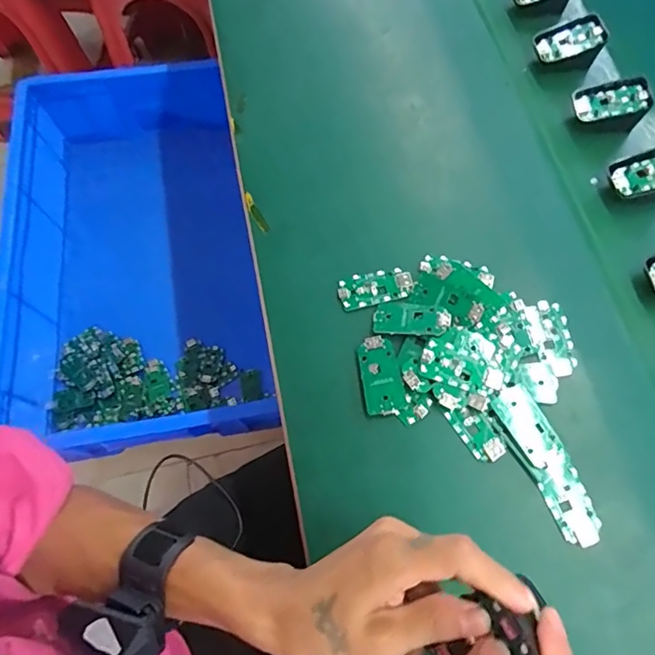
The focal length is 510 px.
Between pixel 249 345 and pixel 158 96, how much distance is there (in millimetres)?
496

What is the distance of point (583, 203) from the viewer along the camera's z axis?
1.565 feet

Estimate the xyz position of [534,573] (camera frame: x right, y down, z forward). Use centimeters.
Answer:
(15.0, 17.7, 35.8)

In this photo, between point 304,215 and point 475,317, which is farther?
point 304,215

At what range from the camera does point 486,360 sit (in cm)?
40.1

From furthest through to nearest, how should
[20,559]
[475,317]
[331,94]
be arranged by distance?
[331,94]
[475,317]
[20,559]

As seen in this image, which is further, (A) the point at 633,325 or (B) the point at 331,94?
(B) the point at 331,94

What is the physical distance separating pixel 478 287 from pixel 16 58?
5.931ft

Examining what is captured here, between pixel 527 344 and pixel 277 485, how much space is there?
0.334 metres

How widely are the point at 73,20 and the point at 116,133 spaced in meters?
0.871

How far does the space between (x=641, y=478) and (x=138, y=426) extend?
1.836 ft

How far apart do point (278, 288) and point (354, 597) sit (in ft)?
0.867

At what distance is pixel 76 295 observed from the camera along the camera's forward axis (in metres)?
0.924

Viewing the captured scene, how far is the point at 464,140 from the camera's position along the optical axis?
50.2cm

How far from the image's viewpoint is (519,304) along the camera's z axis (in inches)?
16.82

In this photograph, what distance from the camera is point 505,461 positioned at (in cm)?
38.0

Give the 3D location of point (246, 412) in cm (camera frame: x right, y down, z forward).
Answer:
(-10.3, 11.1, 67.2)

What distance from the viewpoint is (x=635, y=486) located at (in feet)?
1.223

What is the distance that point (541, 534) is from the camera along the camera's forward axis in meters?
0.364

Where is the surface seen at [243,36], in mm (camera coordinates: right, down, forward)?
(-91, -321, 560)

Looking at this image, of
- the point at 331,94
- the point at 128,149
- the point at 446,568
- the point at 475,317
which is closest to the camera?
the point at 446,568

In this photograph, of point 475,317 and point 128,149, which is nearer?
point 475,317

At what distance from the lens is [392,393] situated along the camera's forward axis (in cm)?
40.3
